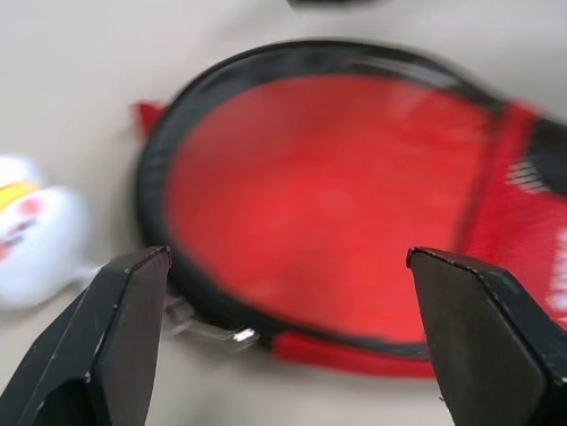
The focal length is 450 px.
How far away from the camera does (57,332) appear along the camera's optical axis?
0.06m

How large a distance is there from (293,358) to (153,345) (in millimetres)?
83

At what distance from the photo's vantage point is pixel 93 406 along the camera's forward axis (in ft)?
0.19

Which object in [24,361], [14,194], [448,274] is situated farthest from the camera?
[14,194]

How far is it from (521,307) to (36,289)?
0.17 m

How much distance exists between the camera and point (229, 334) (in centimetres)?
16.6

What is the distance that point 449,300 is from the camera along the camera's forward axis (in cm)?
8.7

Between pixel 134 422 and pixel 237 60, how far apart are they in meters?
0.21

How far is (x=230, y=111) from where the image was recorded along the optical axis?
229 mm

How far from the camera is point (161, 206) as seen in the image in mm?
195

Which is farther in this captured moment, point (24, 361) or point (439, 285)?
point (439, 285)

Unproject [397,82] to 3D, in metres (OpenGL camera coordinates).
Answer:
(0.060, 0.069, -0.241)

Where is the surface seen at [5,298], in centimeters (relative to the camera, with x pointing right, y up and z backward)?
(-11.2, -3.4, -17.1)

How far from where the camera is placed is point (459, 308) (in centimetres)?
8.3

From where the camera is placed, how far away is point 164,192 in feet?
0.65

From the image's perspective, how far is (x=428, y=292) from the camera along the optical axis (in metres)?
0.10

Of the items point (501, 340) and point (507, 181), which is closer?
point (501, 340)

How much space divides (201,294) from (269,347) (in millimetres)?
33

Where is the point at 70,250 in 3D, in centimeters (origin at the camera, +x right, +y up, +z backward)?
(-8.9, -1.6, -18.1)

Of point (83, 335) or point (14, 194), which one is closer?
point (83, 335)

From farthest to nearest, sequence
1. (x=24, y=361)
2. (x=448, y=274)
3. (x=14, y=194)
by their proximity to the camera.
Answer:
1. (x=14, y=194)
2. (x=448, y=274)
3. (x=24, y=361)

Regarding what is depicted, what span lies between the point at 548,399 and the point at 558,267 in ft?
0.46
